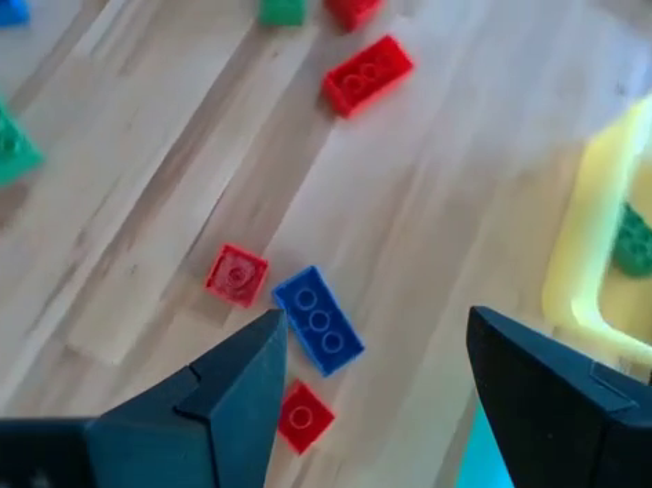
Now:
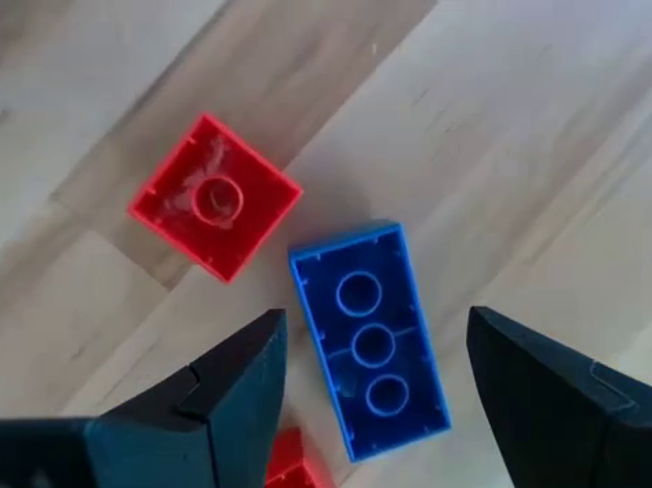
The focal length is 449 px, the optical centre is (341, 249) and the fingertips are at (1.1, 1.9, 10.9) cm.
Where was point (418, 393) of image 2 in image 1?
[346, 338]
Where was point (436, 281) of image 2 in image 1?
[343, 289]
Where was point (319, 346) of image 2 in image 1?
[295, 327]
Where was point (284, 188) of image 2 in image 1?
[262, 264]
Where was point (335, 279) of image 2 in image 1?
[294, 294]
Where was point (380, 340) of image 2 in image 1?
[321, 318]
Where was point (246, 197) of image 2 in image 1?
[247, 272]
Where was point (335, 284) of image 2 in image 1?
[295, 296]
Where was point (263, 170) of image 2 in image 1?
[252, 259]
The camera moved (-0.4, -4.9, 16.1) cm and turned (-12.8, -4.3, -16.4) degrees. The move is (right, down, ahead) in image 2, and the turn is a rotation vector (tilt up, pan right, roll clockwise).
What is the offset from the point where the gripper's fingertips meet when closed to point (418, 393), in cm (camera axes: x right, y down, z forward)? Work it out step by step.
Same point in image 1: (346, 338)
Lens distortion: small
Without the rotation = (346, 338) rotated by (12.8, 4.3, 16.4) degrees = (368, 241)
Parallax in y = 241 − 393 = -152 px
Pixels from centre = 241 − 249 = -8 px
Depth = (focal length × move down − pixels from centre × move ahead) ÷ parallax = (449 × (-4.9) − (-8) × 16.1) ÷ (-152) = (-2200.1 − (-128.8)) ÷ (-152) = -2071.3 ÷ (-152) = 13.6 cm
Right of the camera = (x − centre x) × depth ÷ focal length = (418 − 341) × 13.6 ÷ 449 = 2.3 cm
Down from the camera = (y − centre y) × depth ÷ focal length = (393 − 249) × 13.6 ÷ 449 = 4.4 cm
From the fingertips = (right, down, depth) − fingertips = (2.3, 4.4, 13.6) − (1.1, 1.9, 10.9) = (1.2, 2.5, 2.7) cm
Would closing now pinch that exact spot? no
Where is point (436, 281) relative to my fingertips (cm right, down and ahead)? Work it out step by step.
Same point in image 1: (343, 289)
Lens distortion: small
Without the rotation = (343, 289) rotated by (12.8, 4.3, 16.4) degrees = (379, 193)
Parallax in y = 193 − 281 = -88 px
Pixels from centre = 193 − 249 = -56 px
Depth = (focal length × move down − pixels from centre × move ahead) ÷ parallax = (449 × (-4.9) − (-56) × 16.1) ÷ (-88) = (-2200.1 − (-901.6)) ÷ (-88) = -1298.5 ÷ (-88) = 14.8 cm
Right of the camera = (x − centre x) × depth ÷ focal length = (436 − 341) × 14.8 ÷ 449 = 3.1 cm
Down from the camera = (y − centre y) × depth ÷ focal length = (281 − 249) × 14.8 ÷ 449 = 1.1 cm
From the fingertips = (right, down, depth) − fingertips = (3.1, 1.1, 14.8) − (1.1, 1.9, 10.9) = (2.0, -0.8, 3.9) cm
Would closing now pinch that exact spot? no
